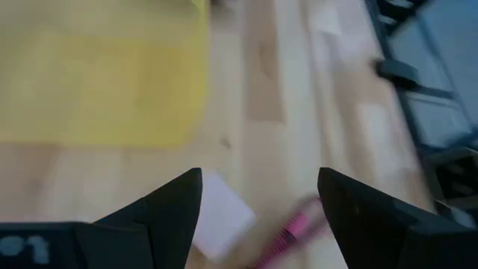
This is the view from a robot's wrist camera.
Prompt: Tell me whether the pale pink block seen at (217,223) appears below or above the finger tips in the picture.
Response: In the picture, the pale pink block seen at (217,223) is below the finger tips.

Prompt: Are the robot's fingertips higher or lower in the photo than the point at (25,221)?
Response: The robot's fingertips are higher in the photo.

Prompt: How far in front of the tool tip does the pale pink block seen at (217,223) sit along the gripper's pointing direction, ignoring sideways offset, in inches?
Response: 1.5 in from the fingertips.

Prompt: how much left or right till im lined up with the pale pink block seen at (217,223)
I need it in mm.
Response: 26 mm left, approximately.

